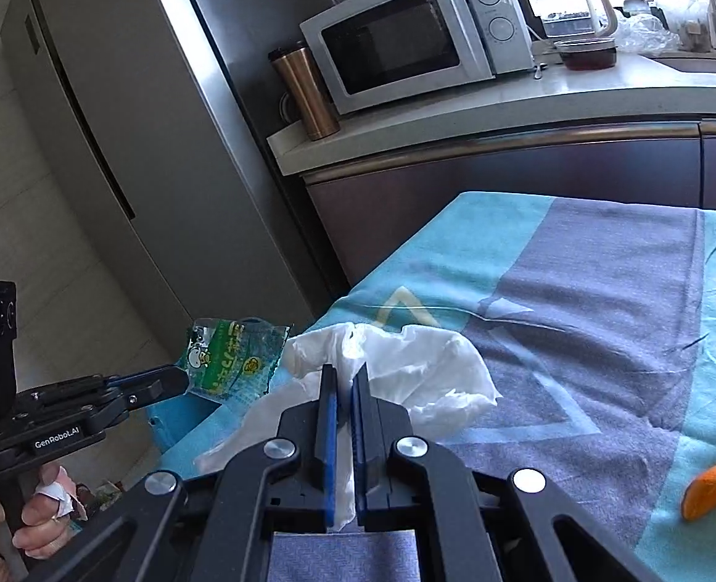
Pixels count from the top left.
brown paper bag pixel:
not visible
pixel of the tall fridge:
[140, 114]
